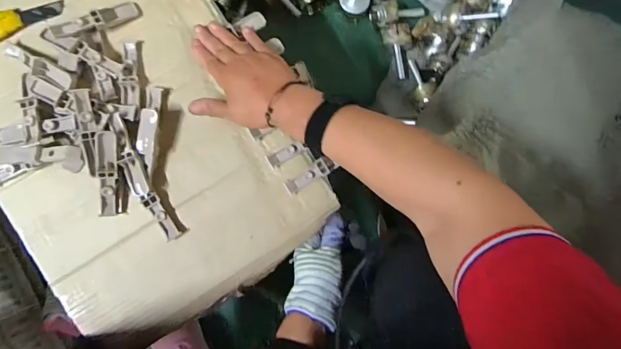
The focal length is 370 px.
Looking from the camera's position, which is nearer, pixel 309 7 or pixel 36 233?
pixel 36 233

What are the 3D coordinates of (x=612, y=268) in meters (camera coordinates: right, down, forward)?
(0.560, 0.174, 0.688)

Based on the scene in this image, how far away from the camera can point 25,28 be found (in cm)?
45.8

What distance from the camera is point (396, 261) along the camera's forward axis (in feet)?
1.508

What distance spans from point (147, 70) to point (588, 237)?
78.9cm

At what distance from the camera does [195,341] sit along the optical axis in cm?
65.9

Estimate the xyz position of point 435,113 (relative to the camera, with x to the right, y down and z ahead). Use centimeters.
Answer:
(23.3, -11.4, 69.3)

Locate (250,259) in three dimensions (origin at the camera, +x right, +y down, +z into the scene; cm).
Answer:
(-7.4, 10.5, 46.0)

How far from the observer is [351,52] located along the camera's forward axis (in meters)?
0.809

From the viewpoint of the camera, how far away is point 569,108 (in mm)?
632

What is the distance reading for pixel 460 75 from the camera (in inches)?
26.94

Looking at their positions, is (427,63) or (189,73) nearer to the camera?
(189,73)

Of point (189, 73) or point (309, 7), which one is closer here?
point (189, 73)

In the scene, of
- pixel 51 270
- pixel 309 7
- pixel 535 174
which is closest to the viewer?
pixel 51 270

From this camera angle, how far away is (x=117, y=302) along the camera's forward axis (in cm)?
44.1

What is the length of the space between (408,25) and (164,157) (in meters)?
0.548

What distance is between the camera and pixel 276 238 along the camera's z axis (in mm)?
466

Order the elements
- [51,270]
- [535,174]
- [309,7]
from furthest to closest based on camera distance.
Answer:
[309,7] → [535,174] → [51,270]

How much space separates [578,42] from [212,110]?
65.1 centimetres

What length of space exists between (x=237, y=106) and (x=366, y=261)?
25.1 cm

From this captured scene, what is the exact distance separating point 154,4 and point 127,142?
18.6cm

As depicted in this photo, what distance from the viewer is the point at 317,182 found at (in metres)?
0.476

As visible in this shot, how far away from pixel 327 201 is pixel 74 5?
0.401 meters
